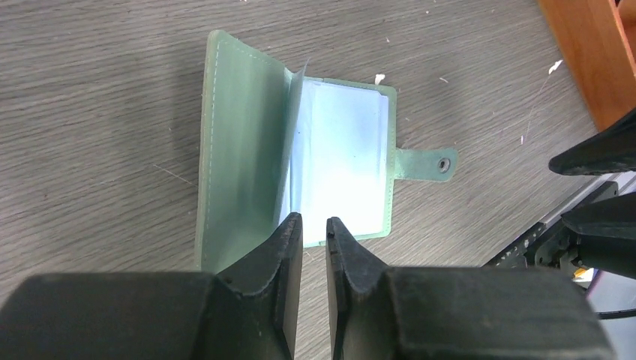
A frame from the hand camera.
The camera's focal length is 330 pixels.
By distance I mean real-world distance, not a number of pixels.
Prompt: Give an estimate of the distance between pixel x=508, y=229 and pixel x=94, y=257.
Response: about 13.3 inches

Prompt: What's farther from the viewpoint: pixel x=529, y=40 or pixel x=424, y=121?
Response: pixel x=529, y=40

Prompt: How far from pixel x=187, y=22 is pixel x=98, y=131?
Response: about 2.6 inches

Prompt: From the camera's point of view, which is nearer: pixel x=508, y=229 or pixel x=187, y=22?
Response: pixel x=187, y=22

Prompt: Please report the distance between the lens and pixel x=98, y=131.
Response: about 5.7 inches

